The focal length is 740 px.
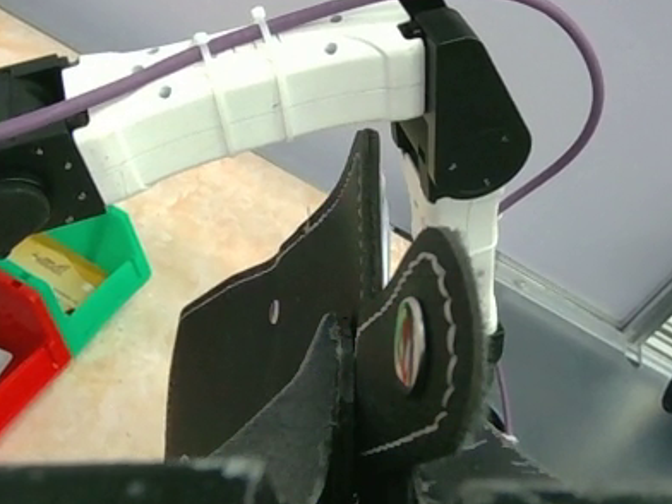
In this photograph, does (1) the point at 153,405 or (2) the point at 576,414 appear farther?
(2) the point at 576,414

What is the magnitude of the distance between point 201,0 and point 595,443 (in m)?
0.70

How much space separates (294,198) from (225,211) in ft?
0.33

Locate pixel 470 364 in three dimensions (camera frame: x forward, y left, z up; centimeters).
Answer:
(7.7, -1.4, -1.2)

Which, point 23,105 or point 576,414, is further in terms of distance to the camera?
point 576,414

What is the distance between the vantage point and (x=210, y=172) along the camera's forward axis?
874 millimetres

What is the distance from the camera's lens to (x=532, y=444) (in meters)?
0.77

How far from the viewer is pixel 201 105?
368mm

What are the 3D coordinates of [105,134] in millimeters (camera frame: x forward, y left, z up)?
(359, 110, 56)

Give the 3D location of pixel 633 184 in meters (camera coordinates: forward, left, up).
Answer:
(0.871, -0.358, 0.082)

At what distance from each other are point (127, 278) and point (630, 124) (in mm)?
575

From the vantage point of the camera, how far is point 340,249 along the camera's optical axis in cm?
15.4

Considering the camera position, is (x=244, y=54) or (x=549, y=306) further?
(x=549, y=306)

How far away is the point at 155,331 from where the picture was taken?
2.247 ft

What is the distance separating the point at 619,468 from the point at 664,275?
10.50 inches

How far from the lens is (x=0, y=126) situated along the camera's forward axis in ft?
1.14

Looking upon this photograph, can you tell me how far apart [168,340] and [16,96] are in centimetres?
35.5

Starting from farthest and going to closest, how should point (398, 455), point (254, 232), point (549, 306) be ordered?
point (549, 306) > point (254, 232) > point (398, 455)

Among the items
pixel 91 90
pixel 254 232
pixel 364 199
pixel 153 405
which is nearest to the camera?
pixel 364 199

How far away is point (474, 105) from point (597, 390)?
593mm

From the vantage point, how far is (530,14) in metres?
0.80

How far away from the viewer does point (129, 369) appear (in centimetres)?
64.6

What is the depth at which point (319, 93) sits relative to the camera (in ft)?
1.25
